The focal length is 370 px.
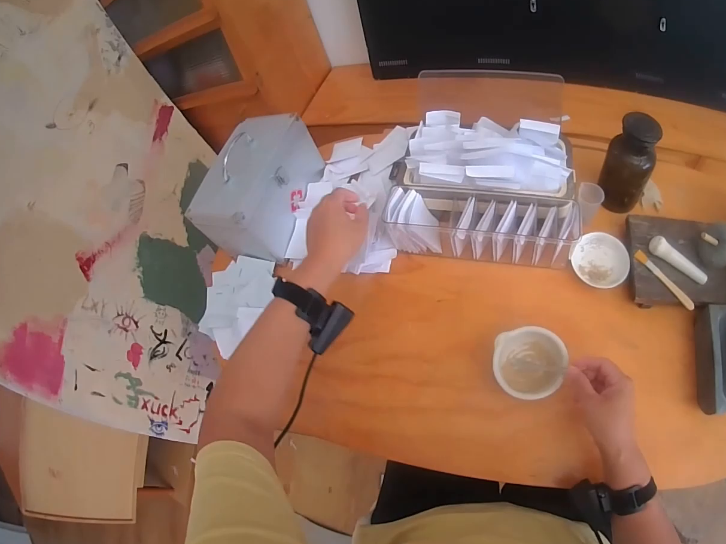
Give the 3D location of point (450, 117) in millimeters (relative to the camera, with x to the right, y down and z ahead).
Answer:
(135, -257, 560)

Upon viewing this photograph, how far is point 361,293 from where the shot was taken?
57.9 centimetres

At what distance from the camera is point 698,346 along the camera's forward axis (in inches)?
14.13

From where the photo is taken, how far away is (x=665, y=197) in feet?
1.66

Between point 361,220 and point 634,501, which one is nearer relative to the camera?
point 634,501

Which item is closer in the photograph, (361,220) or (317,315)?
(317,315)

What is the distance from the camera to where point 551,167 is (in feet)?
1.50

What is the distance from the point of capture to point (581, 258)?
48.9 cm

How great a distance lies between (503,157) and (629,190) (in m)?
0.21

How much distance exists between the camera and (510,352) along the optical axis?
46.1 cm

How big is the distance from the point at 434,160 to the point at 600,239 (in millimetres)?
288

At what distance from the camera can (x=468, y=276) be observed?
537 mm

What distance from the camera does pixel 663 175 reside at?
1.933 ft

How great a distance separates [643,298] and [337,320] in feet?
1.39

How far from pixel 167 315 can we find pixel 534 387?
114.7cm

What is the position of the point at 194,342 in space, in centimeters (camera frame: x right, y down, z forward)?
(-62.6, 25.3, 123.2)

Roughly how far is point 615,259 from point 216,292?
692mm

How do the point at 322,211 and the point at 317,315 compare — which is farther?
the point at 322,211

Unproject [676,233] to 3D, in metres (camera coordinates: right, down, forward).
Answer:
(0.473, -0.056, 0.411)

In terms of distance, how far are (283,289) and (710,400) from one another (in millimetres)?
581

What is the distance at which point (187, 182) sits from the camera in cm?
116.4
